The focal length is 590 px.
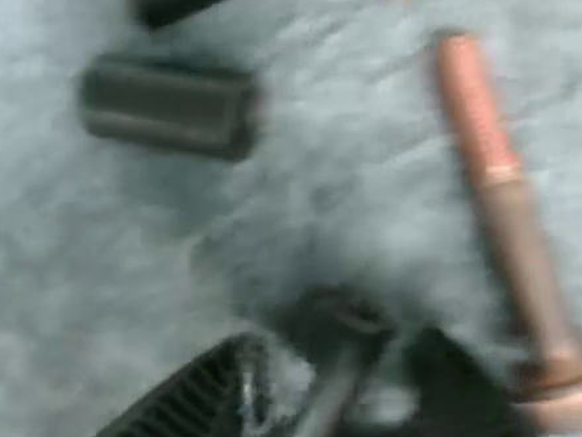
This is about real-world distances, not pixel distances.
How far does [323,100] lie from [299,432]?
6.6 centimetres

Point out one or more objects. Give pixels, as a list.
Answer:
- dark sleeve (333,359)

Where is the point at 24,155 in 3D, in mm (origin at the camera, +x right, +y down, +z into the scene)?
(-61, -14, 138)

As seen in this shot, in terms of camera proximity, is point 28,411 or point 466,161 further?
point 28,411

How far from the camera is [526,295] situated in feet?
0.36

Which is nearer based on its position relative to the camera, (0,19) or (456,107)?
(456,107)

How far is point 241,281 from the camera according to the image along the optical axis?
0.13m

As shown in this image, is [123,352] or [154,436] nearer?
[154,436]

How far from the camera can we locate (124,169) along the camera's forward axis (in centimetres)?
13.2

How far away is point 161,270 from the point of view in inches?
5.22

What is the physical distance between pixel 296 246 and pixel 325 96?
0.03 meters

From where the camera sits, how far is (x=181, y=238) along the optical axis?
0.13 m

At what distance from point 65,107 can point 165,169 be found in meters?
0.03

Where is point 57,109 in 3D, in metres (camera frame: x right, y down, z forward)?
(-0.052, -0.024, 0.135)

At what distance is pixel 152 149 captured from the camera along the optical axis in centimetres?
13.0

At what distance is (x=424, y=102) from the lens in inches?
4.55

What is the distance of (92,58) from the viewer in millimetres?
132
